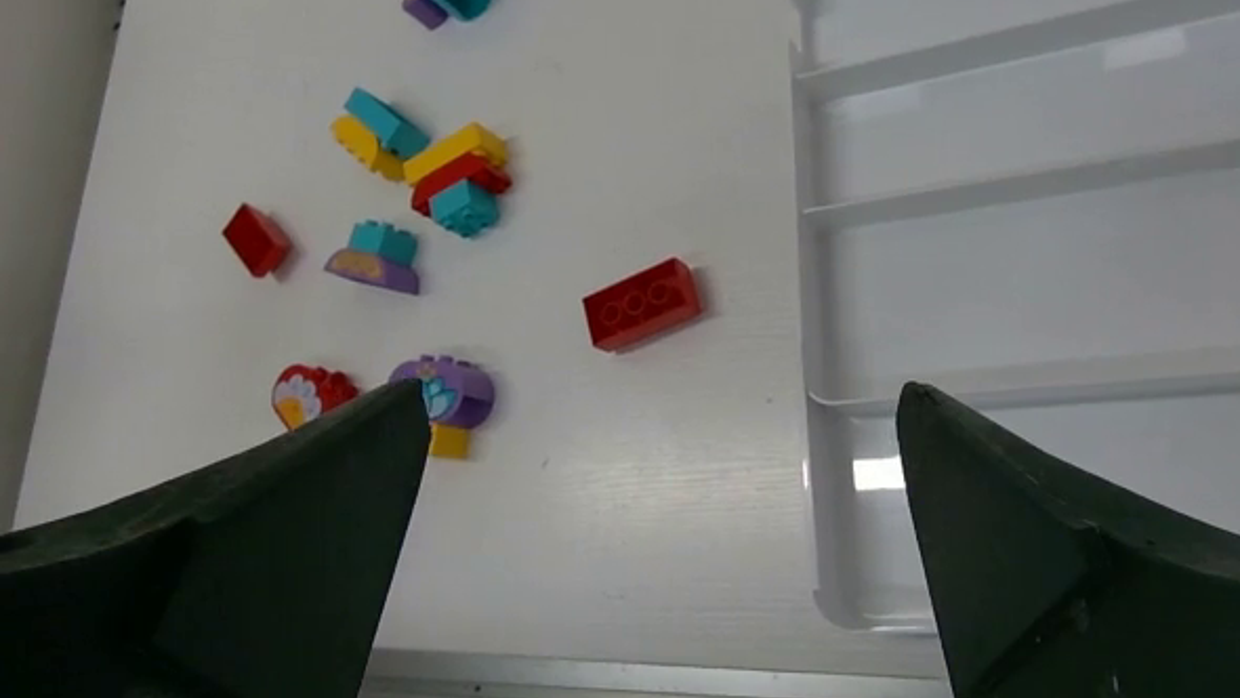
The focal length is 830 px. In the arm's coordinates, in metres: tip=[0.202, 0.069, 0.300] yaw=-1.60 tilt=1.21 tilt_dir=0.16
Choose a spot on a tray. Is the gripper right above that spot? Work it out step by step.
Tray: pixel (1051, 112)
Spot straight below the gripper: (944, 493)
Gap right in the image ≈ 0.070 m
Gap up in the image ≈ 0.188 m
Image right, in the arm's axes = (cos(yaw), sin(yaw)) = (cos(-1.60), sin(-1.60)) = (-0.029, -1.000)
Image up, in the arm's axes = (-sin(yaw), cos(yaw)) = (1.000, -0.029)
Move = gap right · image right + gap up · image up = 0.070 · (-0.029, -1.000) + 0.188 · (1.000, -0.029) = (0.186, -0.075) m
Target = tip + move = (0.202, 0.069) + (0.186, -0.075) = (0.388, -0.006) m
Length of the move = √(0.186² + (-0.075)²) = 0.201 m
Lined up (within 0.02 m)? 0.201 ≥ 0.02, so no
